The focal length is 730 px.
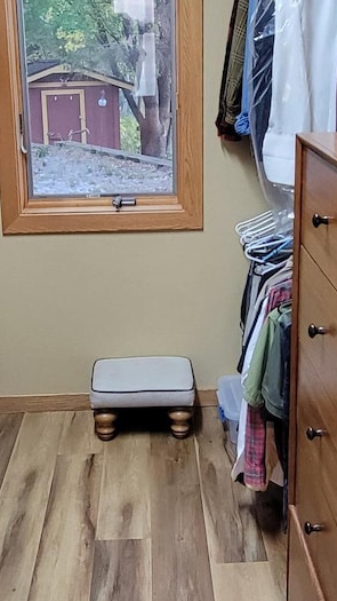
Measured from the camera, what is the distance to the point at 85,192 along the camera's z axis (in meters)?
2.90

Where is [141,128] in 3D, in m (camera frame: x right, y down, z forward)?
(-0.11, -0.68, 2.82)

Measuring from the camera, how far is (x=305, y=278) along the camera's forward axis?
5.03 ft

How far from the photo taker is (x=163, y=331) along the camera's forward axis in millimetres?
2967

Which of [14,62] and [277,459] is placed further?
[14,62]

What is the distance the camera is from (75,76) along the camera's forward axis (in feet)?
9.01

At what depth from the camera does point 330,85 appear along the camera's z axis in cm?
207

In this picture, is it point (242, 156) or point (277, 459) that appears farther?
point (242, 156)

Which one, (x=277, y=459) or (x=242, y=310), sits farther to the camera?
(x=242, y=310)

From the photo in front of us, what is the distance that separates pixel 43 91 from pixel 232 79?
2.45 feet

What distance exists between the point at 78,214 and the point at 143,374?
0.67 metres

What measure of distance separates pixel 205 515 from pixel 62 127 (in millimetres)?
1525

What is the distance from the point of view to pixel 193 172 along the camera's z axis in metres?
2.77

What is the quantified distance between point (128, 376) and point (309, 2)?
1494mm

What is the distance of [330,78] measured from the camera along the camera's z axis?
2073 millimetres

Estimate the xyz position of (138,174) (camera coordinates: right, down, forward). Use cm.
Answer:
(-12, -51, 288)

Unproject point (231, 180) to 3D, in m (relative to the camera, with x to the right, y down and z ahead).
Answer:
(0.24, -0.47, 2.79)

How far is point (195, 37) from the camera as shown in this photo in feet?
8.55

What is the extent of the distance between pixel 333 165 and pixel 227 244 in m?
1.61

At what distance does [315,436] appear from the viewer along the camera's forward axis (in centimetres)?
146

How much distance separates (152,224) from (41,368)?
2.45 feet
